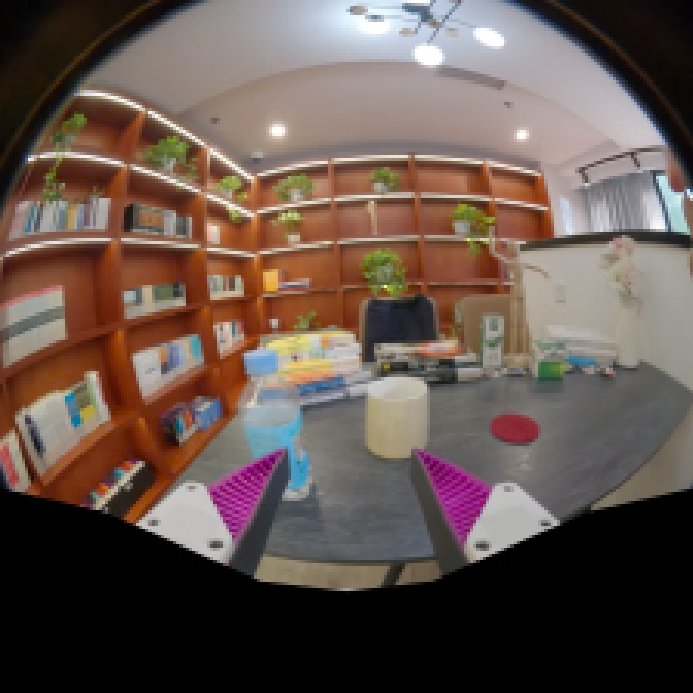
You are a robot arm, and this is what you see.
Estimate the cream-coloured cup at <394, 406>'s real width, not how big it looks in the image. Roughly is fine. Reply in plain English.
Close to 8 cm.
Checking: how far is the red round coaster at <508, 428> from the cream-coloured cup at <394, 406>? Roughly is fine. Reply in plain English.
roughly 20 cm
